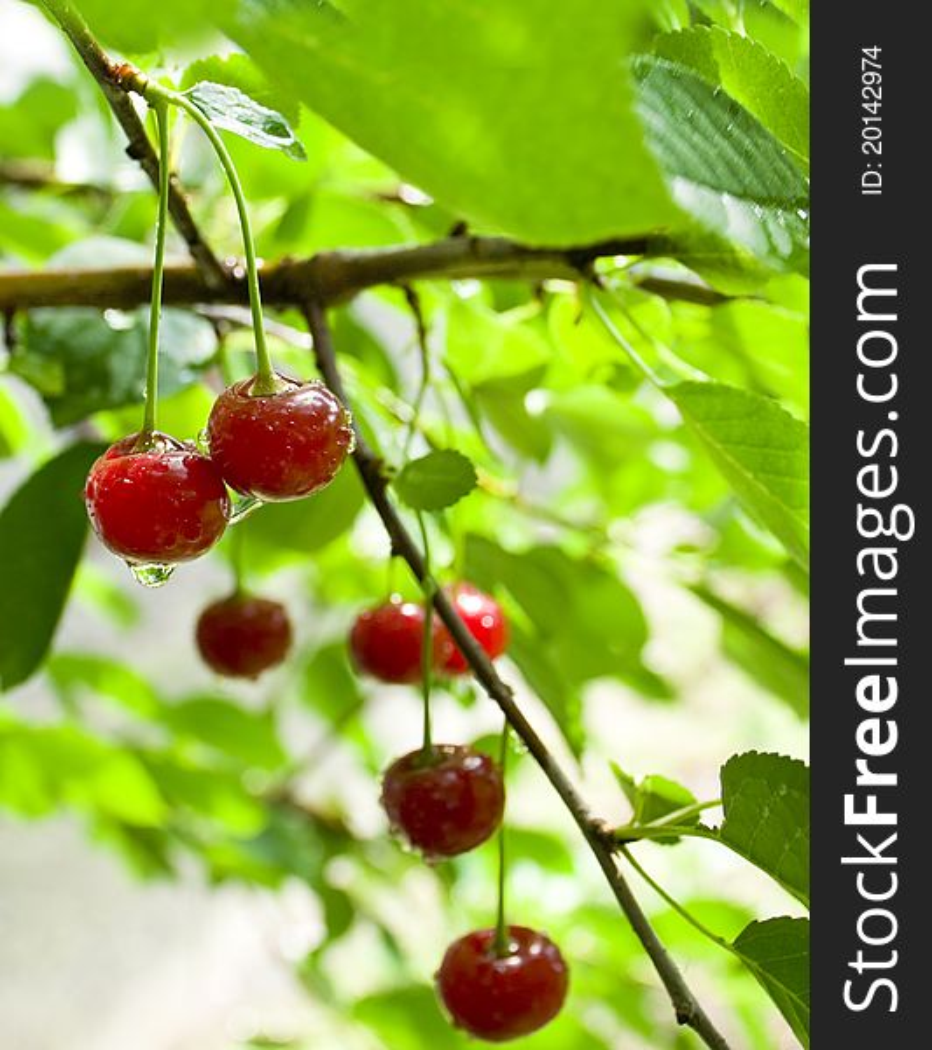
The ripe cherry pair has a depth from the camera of 328 mm.
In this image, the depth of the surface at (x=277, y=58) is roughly 239 mm.
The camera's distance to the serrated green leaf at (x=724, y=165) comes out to 309 mm.
